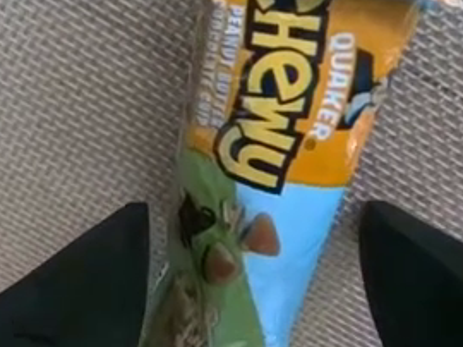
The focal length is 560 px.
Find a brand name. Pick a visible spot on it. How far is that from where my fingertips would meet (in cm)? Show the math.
Where the fingertips would meet: at (255, 222), depth ≈ 10.9 cm
Brand name: at (256, 145), depth ≈ 8.7 cm
Ahead = object depth − fingertip depth = 8.7 − 10.9 = -2.2 cm
Right of the fingertips ≈ -0.2 cm
Down from the fingertips ≈ -1.6 cm
Total distance = √(ahead² + right² + down²) = √((-2.2)² + (-0.2)² + (-1.6)²) = 2.7 cm
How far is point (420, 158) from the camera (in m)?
0.11
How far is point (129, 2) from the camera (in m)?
0.10
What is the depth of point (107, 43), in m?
0.11
